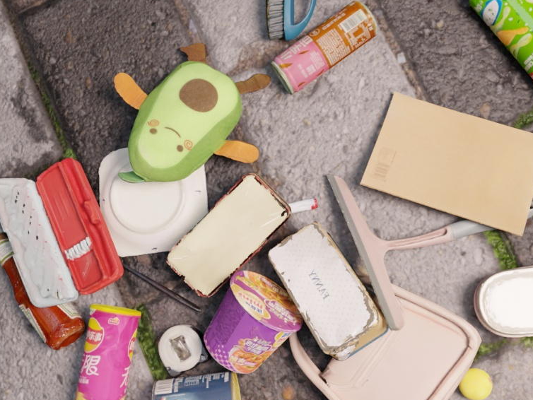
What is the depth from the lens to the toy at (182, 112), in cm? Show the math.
Opposite edges: (113, 80), (270, 80)
True size across the view ≈ 21.8 cm
Size in the image = 270 - 113 = 157 px
Focal length ≈ 650 px
Distance = focal length * true size / size in the image = 650 * 21.8 / 157 = 90.3 cm
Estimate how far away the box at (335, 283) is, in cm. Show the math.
Opposite edges: (290, 235), (362, 347)
True size across the view ≈ 17.1 cm
Size in the image = sqrt((362 - 290)^2 + (347 - 235)^2) = 133 px
Distance = focal length * true size / size in the image = 650 * 17.1 / 133 = 83.6 cm
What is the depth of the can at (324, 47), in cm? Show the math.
Opposite edges: (279, 78), (371, 12)
True size across the view ≈ 15.7 cm
Size in the image = sqrt((371 - 279)^2 + (78 - 12)^2) = 113 px
Distance = focal length * true size / size in the image = 650 * 15.7 / 113 = 90.3 cm
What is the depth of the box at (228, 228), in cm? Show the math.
Opposite edges: (273, 190), (184, 280)
True size across the view ≈ 17.1 cm
Size in the image = sqrt((273 - 184)^2 + (280 - 190)^2) = 127 px
Distance = focal length * true size / size in the image = 650 * 17.1 / 127 = 87.5 cm
